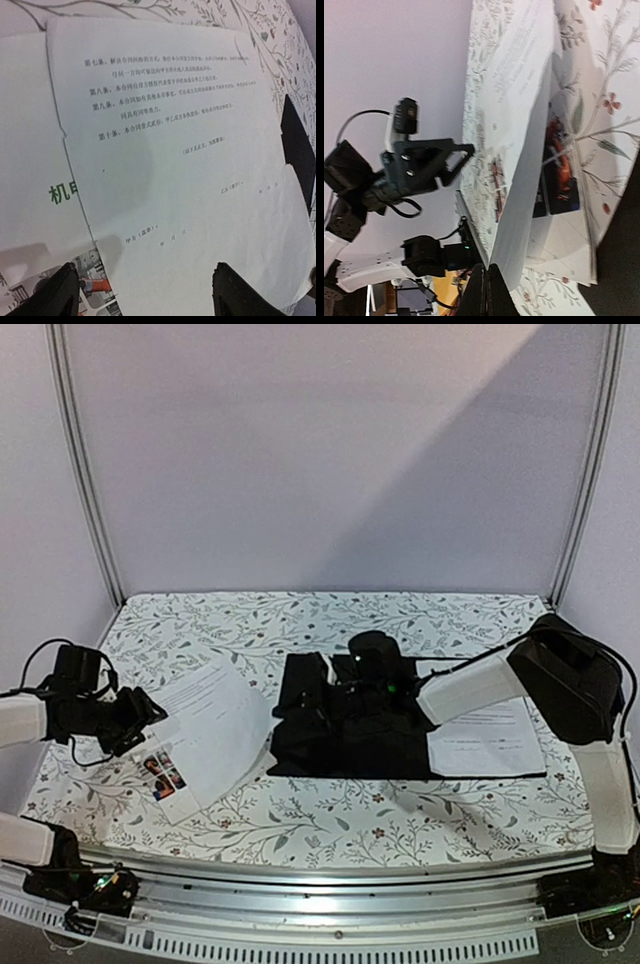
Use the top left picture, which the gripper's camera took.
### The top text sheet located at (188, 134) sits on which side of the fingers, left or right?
Right.

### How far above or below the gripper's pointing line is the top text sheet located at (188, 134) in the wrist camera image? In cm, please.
3.1 cm up.

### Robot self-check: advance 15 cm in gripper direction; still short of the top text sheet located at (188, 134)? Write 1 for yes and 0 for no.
0

